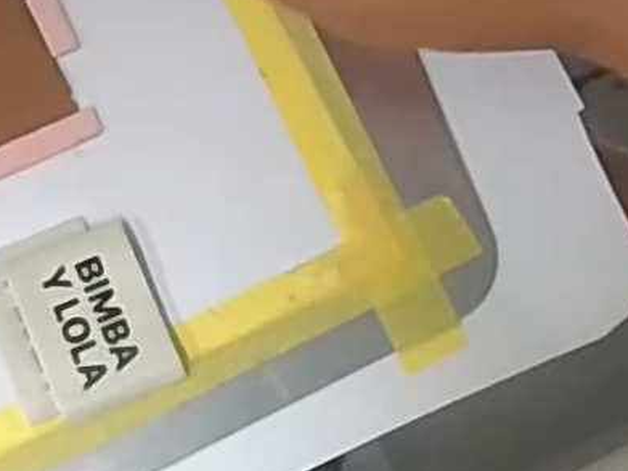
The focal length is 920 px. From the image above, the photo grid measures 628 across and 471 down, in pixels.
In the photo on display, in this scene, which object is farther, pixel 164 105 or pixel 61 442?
pixel 164 105

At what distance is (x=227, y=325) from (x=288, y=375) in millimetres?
26

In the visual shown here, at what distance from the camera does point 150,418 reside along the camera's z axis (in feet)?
0.952

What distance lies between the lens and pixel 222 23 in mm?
322

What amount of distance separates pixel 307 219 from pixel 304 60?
0.056m

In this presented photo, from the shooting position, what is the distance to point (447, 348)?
308mm

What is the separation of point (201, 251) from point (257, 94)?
59mm

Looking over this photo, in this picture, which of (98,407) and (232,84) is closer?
(98,407)

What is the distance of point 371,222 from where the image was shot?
1.021ft

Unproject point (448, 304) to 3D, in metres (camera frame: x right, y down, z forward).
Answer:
(0.045, 0.023, 0.309)

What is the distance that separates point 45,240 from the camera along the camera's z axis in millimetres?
297

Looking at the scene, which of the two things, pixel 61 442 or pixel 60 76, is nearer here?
pixel 61 442

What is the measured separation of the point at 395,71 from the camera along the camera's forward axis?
1.068 feet

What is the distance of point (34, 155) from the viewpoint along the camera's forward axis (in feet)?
1.006

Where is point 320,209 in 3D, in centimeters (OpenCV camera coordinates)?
(0.2, -0.9, 31.1)

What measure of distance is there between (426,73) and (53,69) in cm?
13.0

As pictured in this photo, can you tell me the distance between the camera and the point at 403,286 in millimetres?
308

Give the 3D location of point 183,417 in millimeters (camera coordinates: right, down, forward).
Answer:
(-42, 59, 292)

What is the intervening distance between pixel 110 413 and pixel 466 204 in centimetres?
13.9

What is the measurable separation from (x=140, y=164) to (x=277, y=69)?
0.058 meters

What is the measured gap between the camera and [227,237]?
309 millimetres
